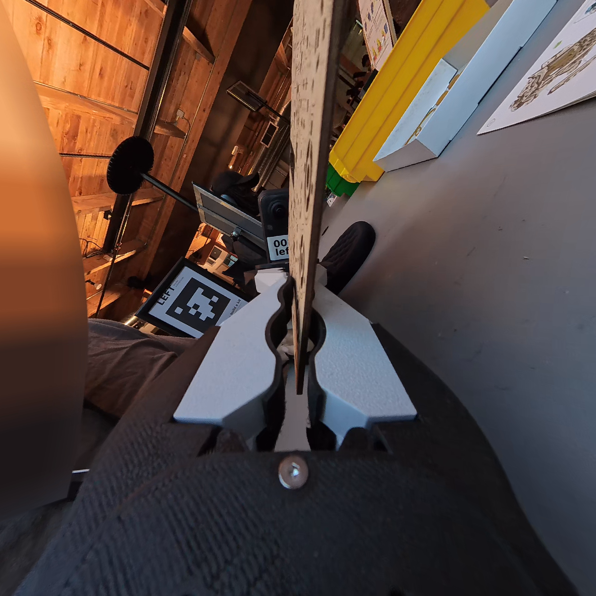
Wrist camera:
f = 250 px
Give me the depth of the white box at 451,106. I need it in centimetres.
25.7 centimetres.
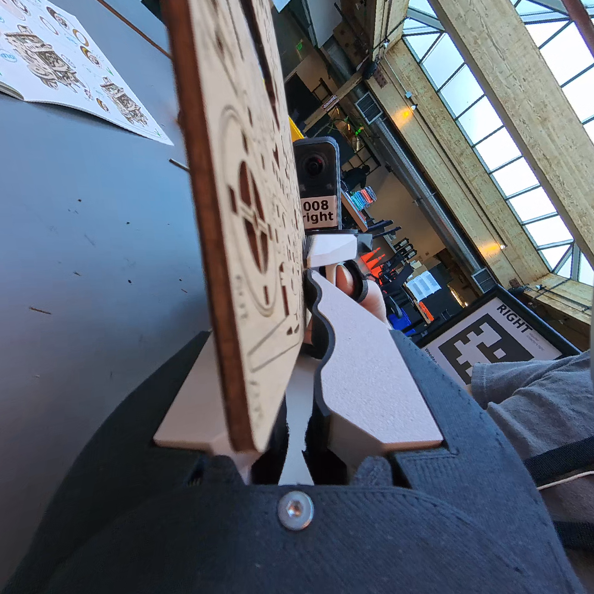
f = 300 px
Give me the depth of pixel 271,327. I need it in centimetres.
6.2 centimetres.
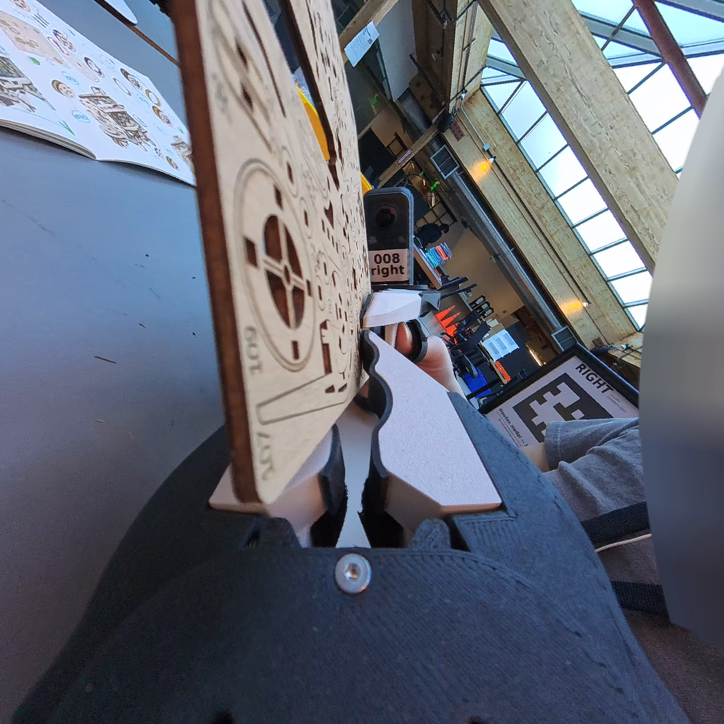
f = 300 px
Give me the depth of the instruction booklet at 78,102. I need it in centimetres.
18.7 centimetres.
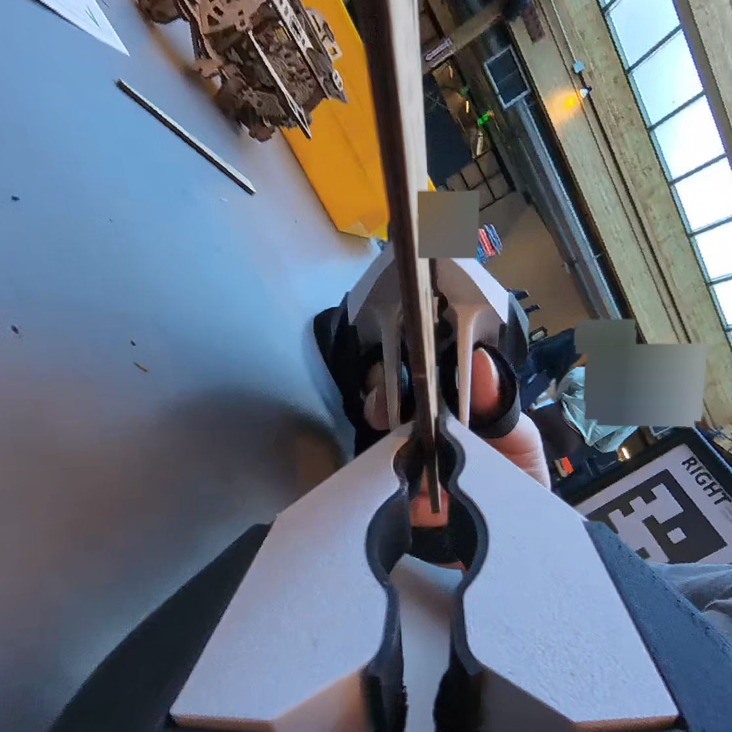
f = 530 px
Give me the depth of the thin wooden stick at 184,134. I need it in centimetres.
31.5 centimetres.
